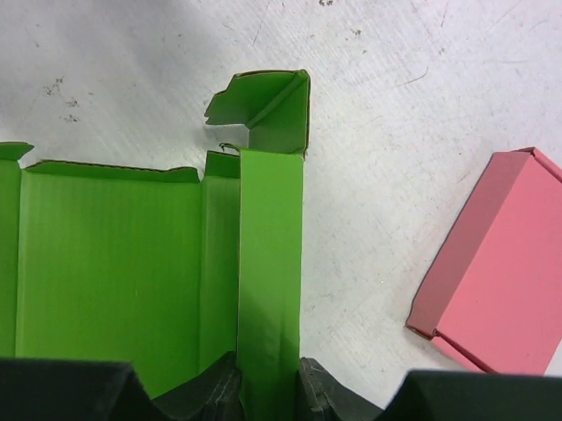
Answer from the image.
<question>Depth reading at pixel (x=266, y=101)?
[1] 15.5 cm
[2] 32.6 cm
[3] 68.5 cm
[4] 144.1 cm</question>
<answer>[1]</answer>
<question>Would you say the pink box at (x=506, y=272) or pixel (x=14, y=286) is farther from the camera?
[1] pixel (x=14, y=286)
[2] the pink box at (x=506, y=272)</question>
<answer>[2]</answer>
<question>How far is the pink box at (x=506, y=272) located from pixel (x=119, y=9)?
[1] 24.3 cm
[2] 16.2 cm
[3] 10.8 cm</question>
<answer>[1]</answer>
<question>How far from the camera would you say pixel (x=255, y=289) is?
[1] 6.0 cm
[2] 3.3 cm
[3] 10.7 cm</question>
<answer>[3]</answer>
<question>Find out if pixel (x=119, y=9) is farther than 32 cm from the camera
[1] No
[2] Yes</question>
<answer>[1]</answer>
